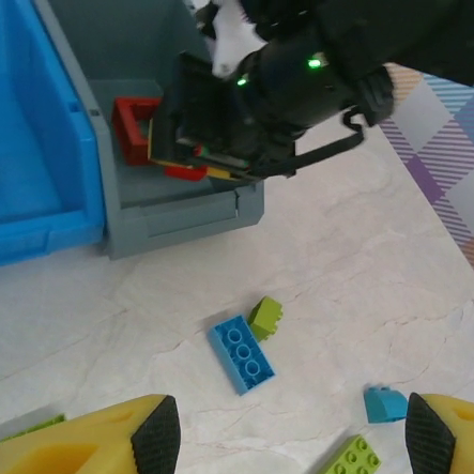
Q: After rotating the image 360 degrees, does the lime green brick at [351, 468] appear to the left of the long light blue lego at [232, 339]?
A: no
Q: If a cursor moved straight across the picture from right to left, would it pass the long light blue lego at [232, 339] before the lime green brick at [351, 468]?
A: no
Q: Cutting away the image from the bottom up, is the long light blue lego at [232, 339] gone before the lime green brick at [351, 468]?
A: no
